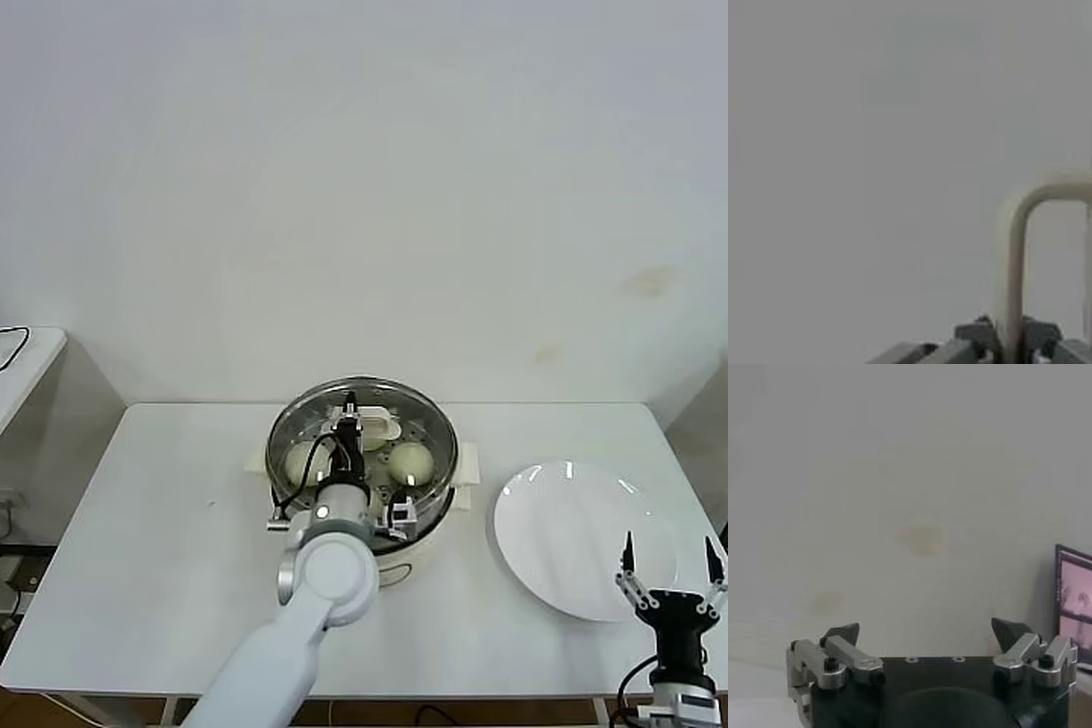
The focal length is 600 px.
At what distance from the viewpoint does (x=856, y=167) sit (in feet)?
1.585

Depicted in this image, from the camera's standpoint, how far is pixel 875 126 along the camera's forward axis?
0.479 m

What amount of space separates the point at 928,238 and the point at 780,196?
0.397 ft

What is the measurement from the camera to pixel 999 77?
0.468 metres

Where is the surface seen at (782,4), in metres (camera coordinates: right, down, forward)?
(-0.097, -0.136, 0.476)

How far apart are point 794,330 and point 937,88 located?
0.224 m

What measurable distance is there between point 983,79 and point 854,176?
126mm

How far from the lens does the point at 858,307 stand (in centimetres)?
49.1

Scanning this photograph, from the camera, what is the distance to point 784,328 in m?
0.497

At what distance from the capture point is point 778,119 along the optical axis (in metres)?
0.484

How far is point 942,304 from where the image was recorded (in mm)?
486

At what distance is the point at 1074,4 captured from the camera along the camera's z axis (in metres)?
0.457

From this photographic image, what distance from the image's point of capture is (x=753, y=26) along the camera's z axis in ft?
1.572

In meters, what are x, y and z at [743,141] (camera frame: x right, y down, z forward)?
(-0.128, -0.031, 0.488)

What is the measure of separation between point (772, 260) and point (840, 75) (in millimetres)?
155

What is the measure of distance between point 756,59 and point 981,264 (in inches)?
9.36

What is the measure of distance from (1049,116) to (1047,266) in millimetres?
121

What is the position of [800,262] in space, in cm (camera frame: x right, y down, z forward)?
(-8.5, 6.4, 49.2)
